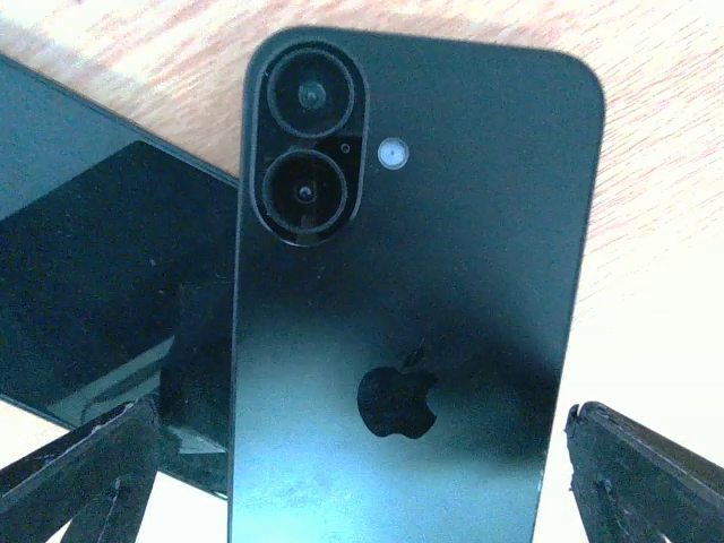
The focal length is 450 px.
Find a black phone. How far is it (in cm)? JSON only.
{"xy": [419, 170], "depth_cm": 8.7}
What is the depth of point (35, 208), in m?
0.099
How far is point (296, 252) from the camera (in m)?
0.089
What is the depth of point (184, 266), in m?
0.101
